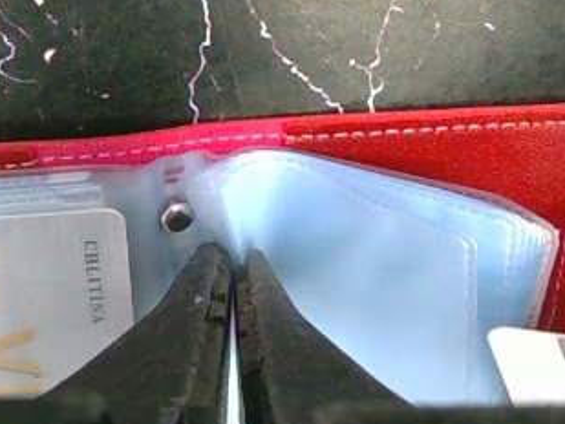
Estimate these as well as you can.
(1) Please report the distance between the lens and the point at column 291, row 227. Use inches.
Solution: 5.7
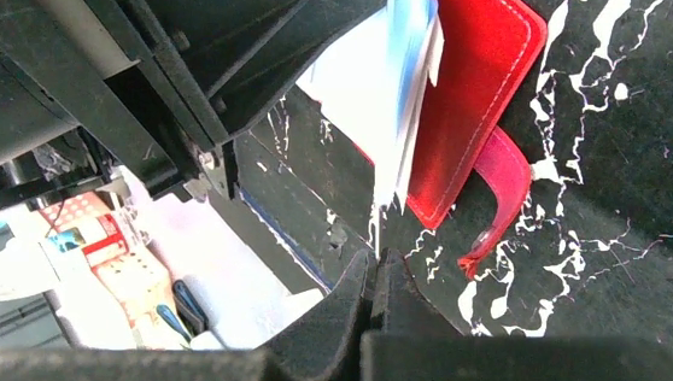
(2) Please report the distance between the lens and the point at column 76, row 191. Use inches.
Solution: 15.9
